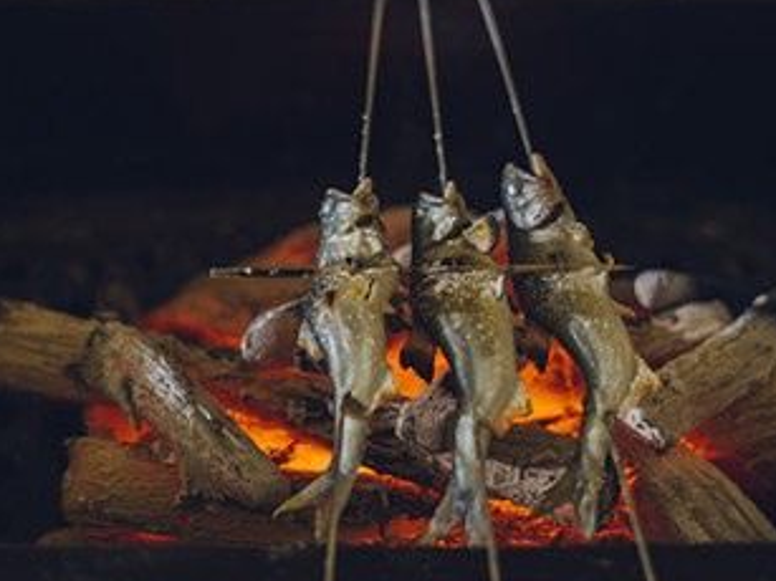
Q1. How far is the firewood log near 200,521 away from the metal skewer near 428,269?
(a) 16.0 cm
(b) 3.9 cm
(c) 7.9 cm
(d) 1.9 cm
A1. a

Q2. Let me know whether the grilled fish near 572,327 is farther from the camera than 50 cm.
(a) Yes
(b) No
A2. a

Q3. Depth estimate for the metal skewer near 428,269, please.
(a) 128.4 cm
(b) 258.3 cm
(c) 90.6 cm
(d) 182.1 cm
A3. c

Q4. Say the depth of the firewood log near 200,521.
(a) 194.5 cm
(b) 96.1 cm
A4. b

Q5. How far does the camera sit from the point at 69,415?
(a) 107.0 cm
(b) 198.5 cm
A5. a

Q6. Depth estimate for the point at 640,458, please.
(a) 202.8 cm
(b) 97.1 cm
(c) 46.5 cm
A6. b

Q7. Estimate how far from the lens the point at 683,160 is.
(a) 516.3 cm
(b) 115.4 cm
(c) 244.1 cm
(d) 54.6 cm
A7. b

